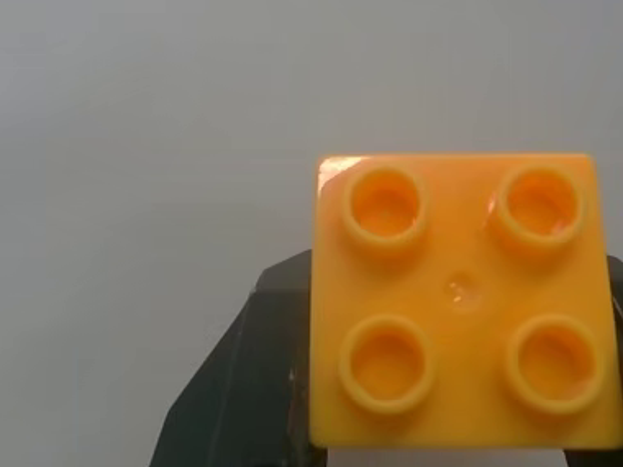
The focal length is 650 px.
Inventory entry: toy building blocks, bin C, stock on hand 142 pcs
> From the spot at pixel [576, 199], how far is the small orange-yellow studded plastic brick @ [463, 302], in cm? Number only.
1.7
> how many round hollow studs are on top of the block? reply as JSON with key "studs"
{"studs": 4}
> I'd like the distance from the camera to the spot at pixel [472, 369]. Use cm. Number only.
6.9
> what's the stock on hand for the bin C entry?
The stock on hand is 142 pcs.
> i need the depth for the spot at pixel [517, 233]
Use cm. Number only.
6.9
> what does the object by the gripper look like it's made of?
It looks like it's made of shiny plastic.
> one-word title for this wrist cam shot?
Brick
> Depth to the small orange-yellow studded plastic brick @ [463, 302], please. Use cm. Number only.
7.1
